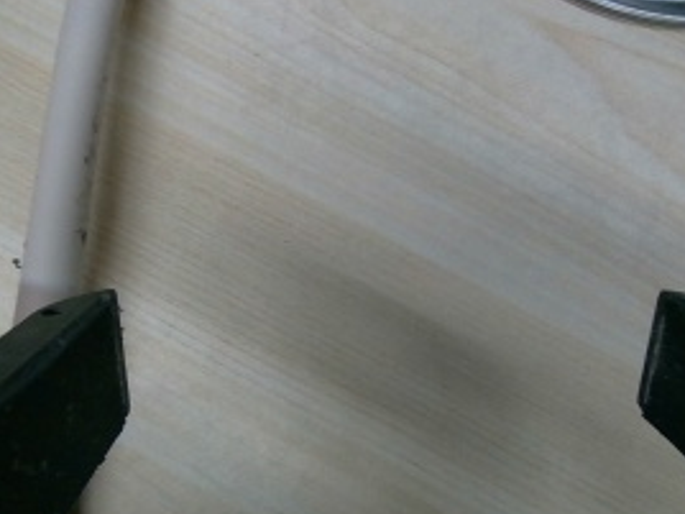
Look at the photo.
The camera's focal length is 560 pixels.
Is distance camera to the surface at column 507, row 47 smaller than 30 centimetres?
yes
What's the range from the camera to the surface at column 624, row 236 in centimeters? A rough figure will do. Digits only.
15
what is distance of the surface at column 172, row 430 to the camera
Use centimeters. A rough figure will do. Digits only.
15
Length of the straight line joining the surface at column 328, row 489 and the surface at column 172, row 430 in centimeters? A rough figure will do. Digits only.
4
